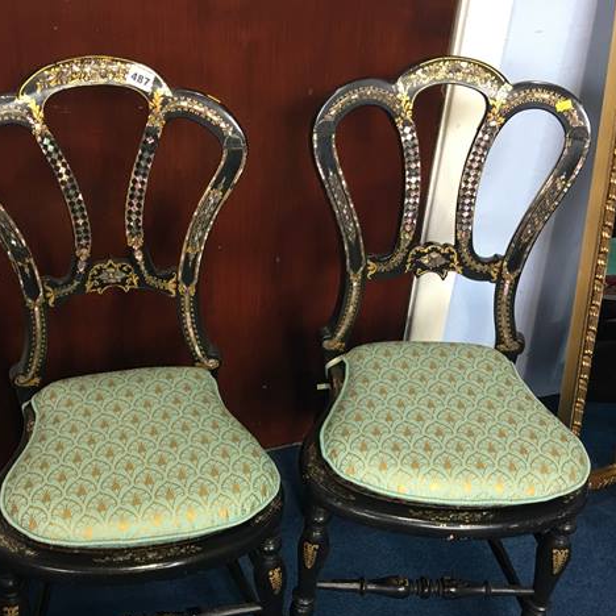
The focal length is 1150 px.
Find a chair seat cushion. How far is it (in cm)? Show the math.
Location: (136, 462)
Endpoints: (7, 473), (265, 452)
Size in the image = √((265 − 7)² + (473 − 452)²) = 259 px
Actual size ≈ 35.7 cm
Distance from the camera = focal length × actual size / size in the image = 1150 × 35.7 / 259 = 158.5 cm
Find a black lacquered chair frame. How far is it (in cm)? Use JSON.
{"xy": [29, 378], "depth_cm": 173.9}
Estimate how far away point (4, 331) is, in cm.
196.8
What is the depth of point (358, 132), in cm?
199.0
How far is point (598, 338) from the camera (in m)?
2.177
